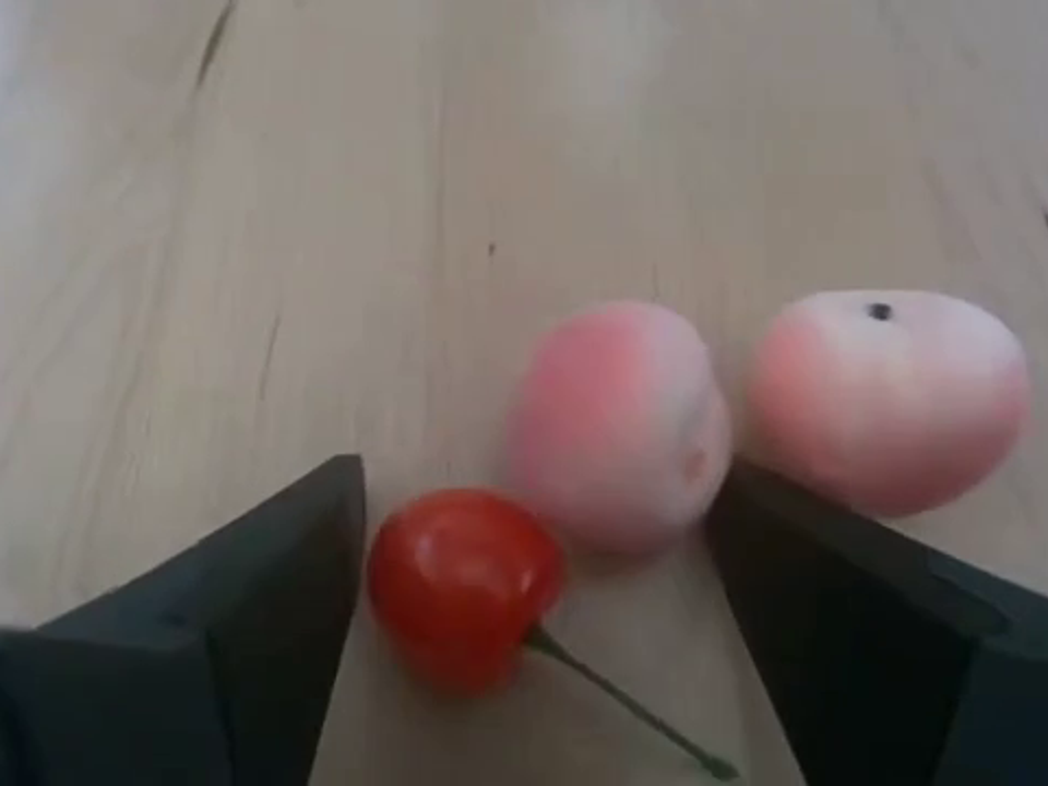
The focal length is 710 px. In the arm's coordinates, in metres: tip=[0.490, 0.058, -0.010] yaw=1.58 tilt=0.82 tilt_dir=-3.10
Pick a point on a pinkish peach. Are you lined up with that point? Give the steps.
Pinkish peach: pixel (616, 426)
Spot straight below the gripper: (534, 508)
Gap right in the picture: about 0.009 m
Gap up in the picture: about 0.002 m
Picture right, in the arm's axes = (cos(yaw), sin(yaw)) = (cos(1.58), sin(1.58)) = (-0.009, 1.000)
Picture up, in the arm's axes = (-sin(yaw), cos(yaw)) = (-1.000, -0.009)
Move = gap right * picture right + gap up * picture up = 0.009 * (-0.009, 1.000) + 0.002 * (-1.000, -0.009) = (-0.002, 0.009) m
Goal = tip + move = (0.490, 0.058) + (-0.002, 0.009) = (0.488, 0.067) m
Distance to move = sqrt((-0.002)^2 + 0.009^2) = 0.009 m
Lined up (within 0.02 m)? 0.009 < 0.02, so yes
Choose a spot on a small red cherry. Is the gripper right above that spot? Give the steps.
Small red cherry: pixel (466, 579)
Spot straight below the gripper: (534, 508)
Gap right in the picture: about -0.009 m
Gap up in the picture: about -0.014 m
Picture right, in the arm's axes = (cos(yaw), sin(yaw)) = (cos(1.58), sin(1.58)) = (-0.009, 1.000)
Picture up, in the arm's axes = (-sin(yaw), cos(yaw)) = (-1.000, -0.009)
Move = gap right * picture right + gap up * picture up = -0.009 * (-0.009, 1.000) + (-0.014) * (-1.000, -0.009) = (0.014, -0.009) m
Goal = tip + move = (0.490, 0.058) + (0.014, -0.009) = (0.504, 0.049) m
Distance to move = sqrt(0.014^2 + (-0.009)^2) = 0.017 m
Lined up (within 0.02 m)? 0.017 < 0.02, so yes
